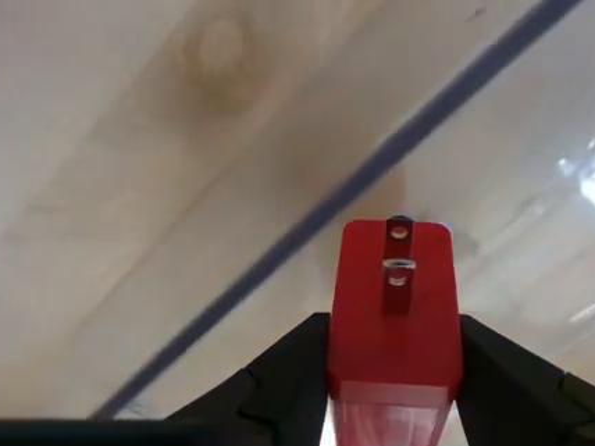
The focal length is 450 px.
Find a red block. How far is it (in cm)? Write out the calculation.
Pixel: (395, 345)
Edges: (330, 345), (460, 345)
Apparent span = 460 − 330 = 130 px
Real span ≈ 2.7 cm
Distance from the camera = focal length × real span / apparent span = 450 × 2.7 / 130 = 9.3 cm
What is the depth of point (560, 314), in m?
0.18
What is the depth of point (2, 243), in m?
0.13
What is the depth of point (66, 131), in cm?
11.7
